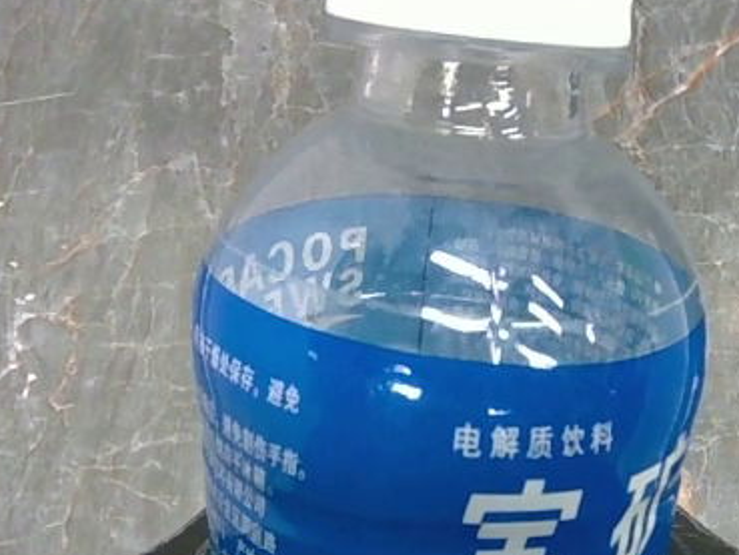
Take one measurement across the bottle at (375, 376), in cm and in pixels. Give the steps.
Physical size ≈ 5.1 cm
Edges: (197, 376), (701, 376)
Size in the image = 701 - 197 = 504 px
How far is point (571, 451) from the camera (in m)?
0.078
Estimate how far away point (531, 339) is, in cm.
7.6
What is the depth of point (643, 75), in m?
0.288
